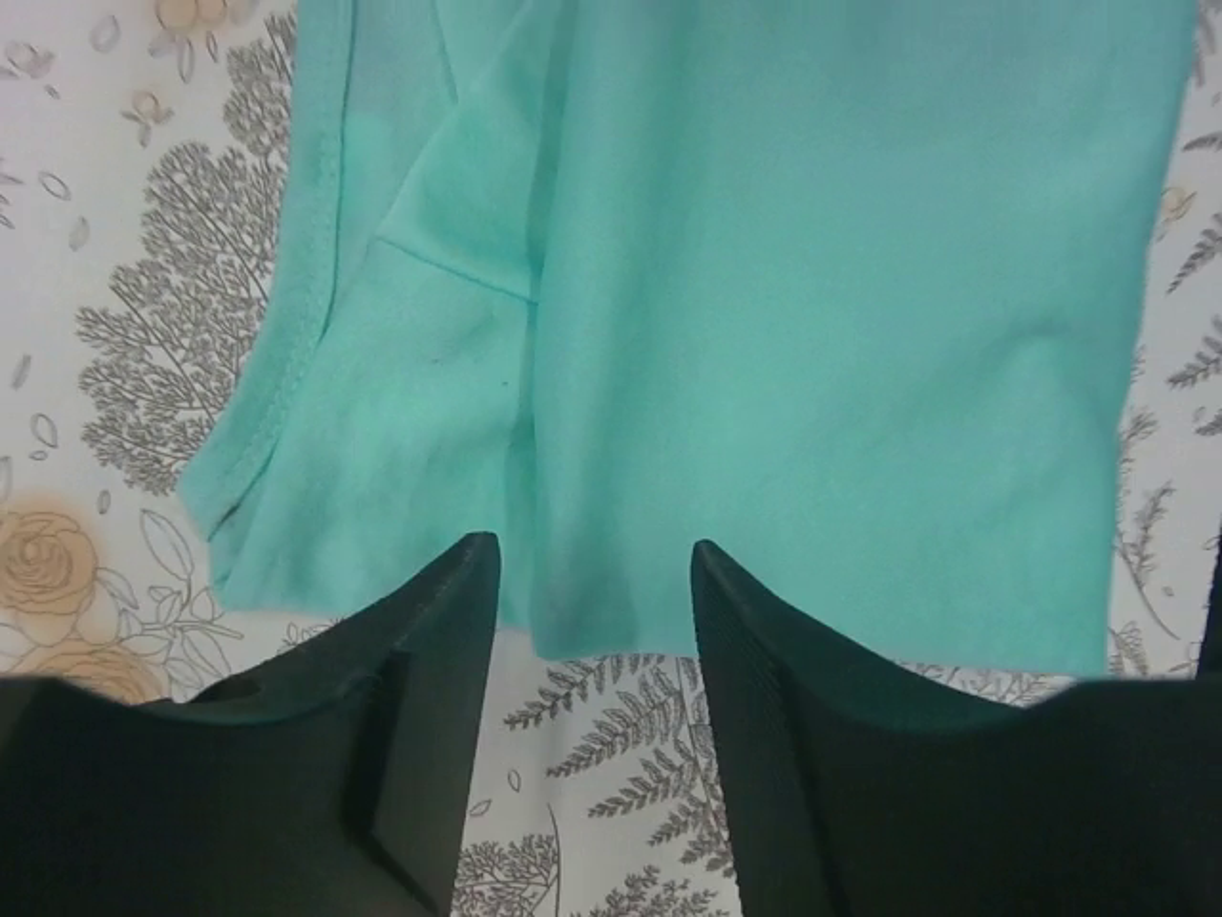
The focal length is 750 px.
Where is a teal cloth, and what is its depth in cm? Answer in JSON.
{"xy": [646, 277], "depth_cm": 17.1}
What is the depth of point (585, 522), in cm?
17.5
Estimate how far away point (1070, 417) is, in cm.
19.2
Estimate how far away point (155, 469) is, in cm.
18.9
